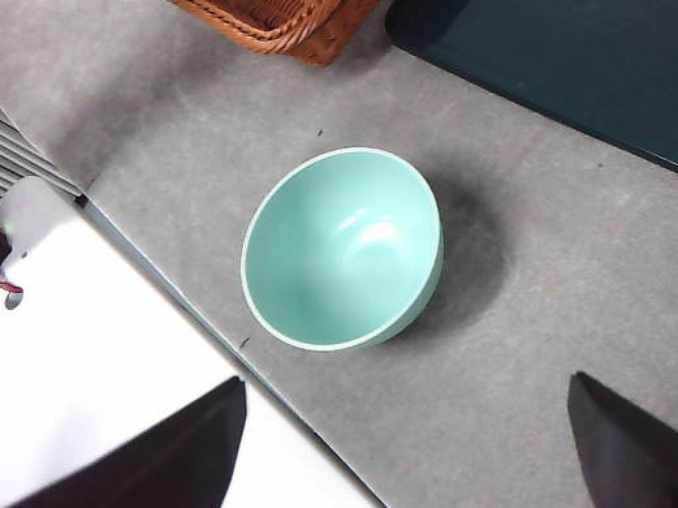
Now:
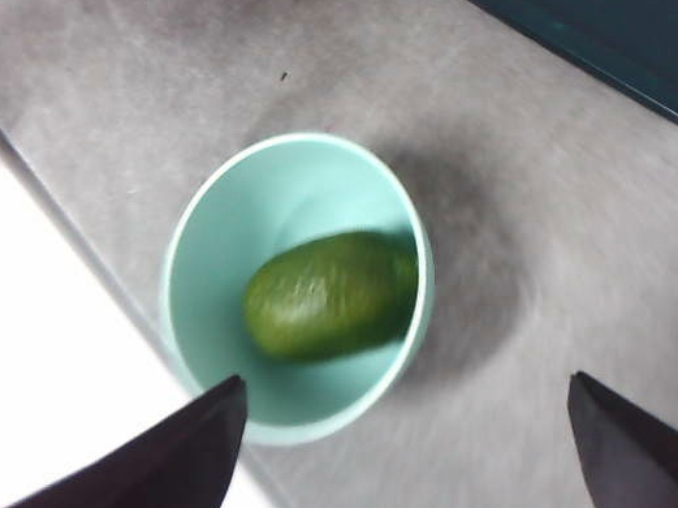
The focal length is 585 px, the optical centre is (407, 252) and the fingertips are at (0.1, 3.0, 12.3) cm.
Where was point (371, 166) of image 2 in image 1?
[399, 166]
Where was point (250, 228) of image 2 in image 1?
[300, 236]
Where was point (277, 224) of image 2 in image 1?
[320, 231]
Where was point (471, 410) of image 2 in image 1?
[473, 347]
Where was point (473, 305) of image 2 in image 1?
[470, 273]
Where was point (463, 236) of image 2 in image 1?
[460, 228]
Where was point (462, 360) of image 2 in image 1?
[464, 313]
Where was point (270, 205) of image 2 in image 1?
[314, 215]
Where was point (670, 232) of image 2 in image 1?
[605, 209]
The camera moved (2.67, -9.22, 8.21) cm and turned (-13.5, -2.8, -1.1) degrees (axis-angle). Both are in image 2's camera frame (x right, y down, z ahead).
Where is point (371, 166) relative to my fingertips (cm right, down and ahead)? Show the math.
Same point in image 1: (399, 166)
Lens distortion: small
With the camera's turn undone = (399, 166) rotated by (13.5, 2.8, 1.1) degrees = (431, 17)
Disparity in y = 17 − 166 = -149 px
Pixels from centre = 17 − 252 = -235 px
Depth = (focal length × move down − pixels from centre × move ahead) / disparity = (585 × (-9.22) − (-235) × 8.21) / (-149) = (-5393.7 − (-1929.35)) / (-149) = -3464.35 / (-149) = 23.3 cm
Right of the camera = (x − centre x) × depth / focal length = (371 − 407) × 23.3 / 585 = -1.4 cm
Down from the camera = (y − centre y) × depth / focal length = (166 − 252) × 23.3 / 585 = -3.4 cm
Offset = (right, down, depth) − fingertips = (-1.4, -3.4, 23.3) − (0.1, 3.0, 12.3) = (-1.5, -6.4, 11.0) cm
Would the fingertips close on that exact spot? no
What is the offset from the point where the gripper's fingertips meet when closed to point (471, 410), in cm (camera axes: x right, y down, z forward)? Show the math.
Same point in image 1: (473, 347)
Lens distortion: small
With the camera's turn undone = (473, 347) rotated by (13.5, 2.8, 1.1) degrees = (501, 210)
Disparity in y = 210 − 410 = -200 px
Pixels from centre = 210 − 252 = -42 px
Depth = (focal length × move down − pixels from centre × move ahead) / disparity = (585 × (-9.22) − (-42) × 8.21) / (-200) = (-5393.7 − (-344.82)) / (-200) = -5048.88 / (-200) = 25.2 cm
Right of the camera = (x − centre x) × depth / focal length = (471 − 407) × 25.2 / 585 = 2.8 cm
Down from the camera = (y − centre y) × depth / focal length = (410 − 252) × 25.2 / 585 = 6.8 cm
Offset = (right, down, depth) − fingertips = (2.8, 6.8, 25.2) − (0.1, 3.0, 12.3) = (2.7, 3.8, 12.9) cm
Would the fingertips close on that exact spot? no
